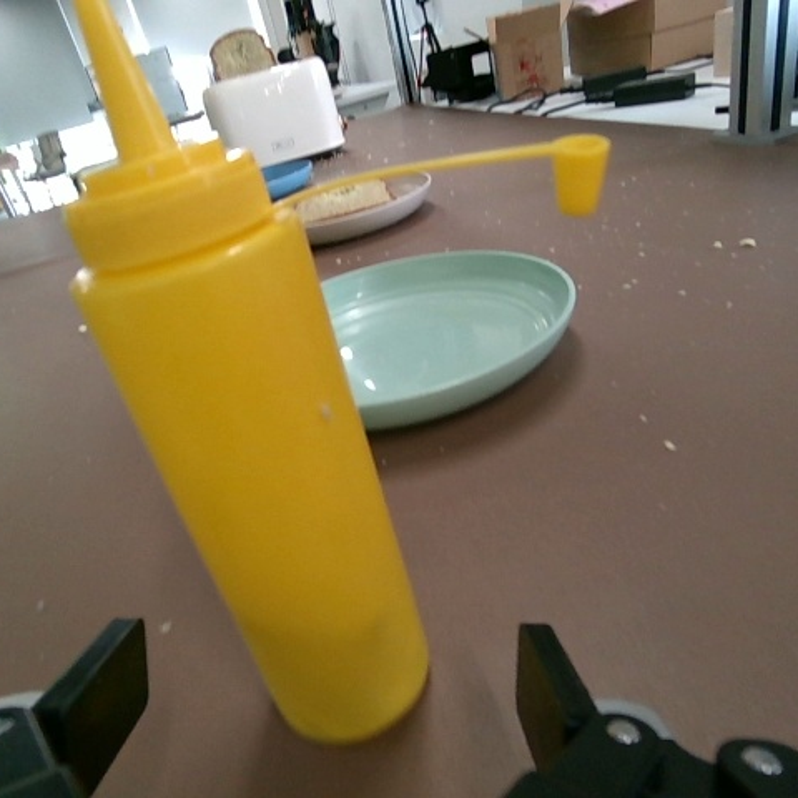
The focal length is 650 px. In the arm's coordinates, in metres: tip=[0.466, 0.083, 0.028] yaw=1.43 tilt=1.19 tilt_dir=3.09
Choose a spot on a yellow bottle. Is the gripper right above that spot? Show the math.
Yellow bottle: at (197, 286)
Spot straight below the gripper: (337, 636)
Gap right in the image: about 0.002 m
Gap up in the image: about -0.007 m (measured in the arm's xy plane; from this camera angle, the point appears above the landing spot)
Image right, in the arm's axes = (cos(yaw), sin(yaw)) = (cos(1.43), sin(1.43)) = (0.140, 0.990)
Image up, in the arm's axes = (-sin(yaw), cos(yaw)) = (-0.990, 0.140)
Move = gap right * image right + gap up * image up = 0.002 * (0.140, 0.990) + (-0.007) * (-0.990, 0.140) = (0.007, 0.001) m
New position = tip + move = (0.466, 0.083) + (0.007, 0.001) = (0.473, 0.084) m
Length of the move = sqrt(0.007^2 + 0.001^2) = 0.007 m
Lined up (within 0.02 m)? 0.007 < 0.02, so yes
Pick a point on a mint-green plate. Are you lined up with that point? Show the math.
Mint-green plate: at (436, 331)
Spot straight below the gripper: (337, 636)
Gap right in the image: about 0.043 m
Gap up in the image: about 0.238 m
Image right, in the arm's axes = (cos(yaw), sin(yaw)) = (cos(1.43), sin(1.43)) = (0.140, 0.990)
Image up, in the arm's axes = (-sin(yaw), cos(yaw)) = (-0.990, 0.140)
Move = gap right * image right + gap up * image up = 0.043 * (0.140, 0.990) + 0.238 * (-0.990, 0.140) = (-0.230, 0.076) m
New position = tip + move = (0.466, 0.083) + (-0.230, 0.076) = (0.236, 0.159) m
Length of the move = sqrt((-0.230)^2 + 0.076^2) = 0.242 m
Lined up (within 0.02 m)? 0.242 >= 0.02, so no
